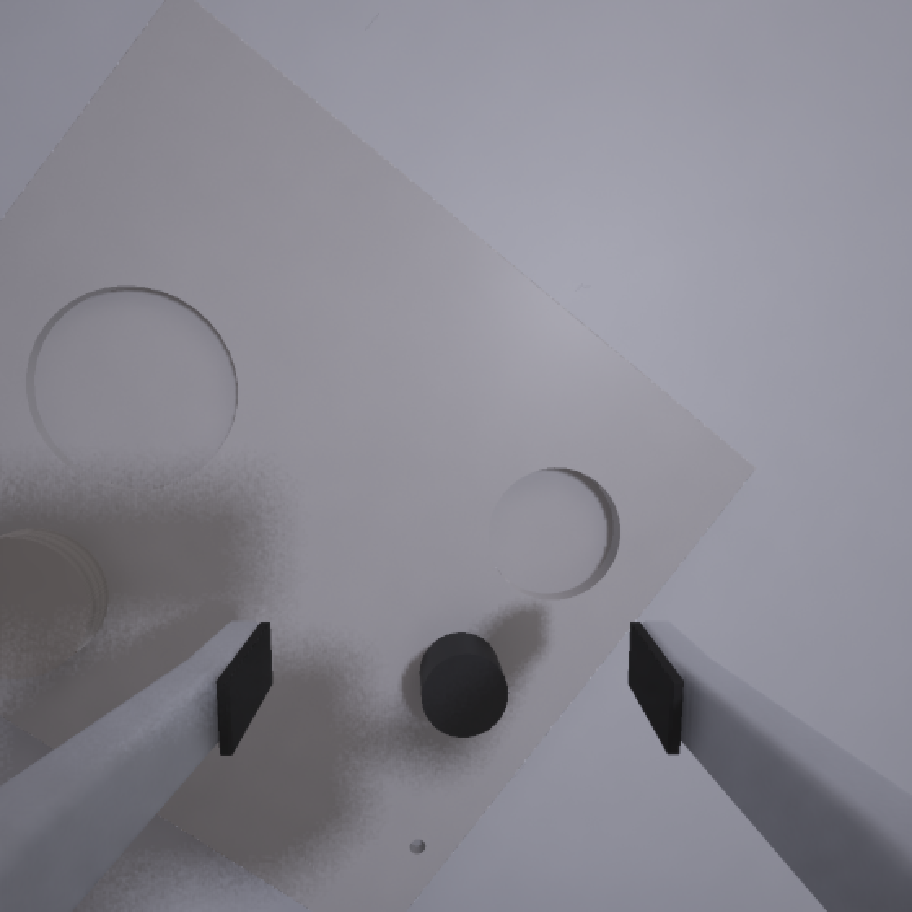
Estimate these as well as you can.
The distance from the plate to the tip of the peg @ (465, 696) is 0.6 inches.
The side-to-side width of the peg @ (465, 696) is 0.9 inches.
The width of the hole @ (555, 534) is 1.5 inches.
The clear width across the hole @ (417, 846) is 0.2 inches.
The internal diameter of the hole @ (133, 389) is 2.2 inches.
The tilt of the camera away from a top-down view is 8 deg.
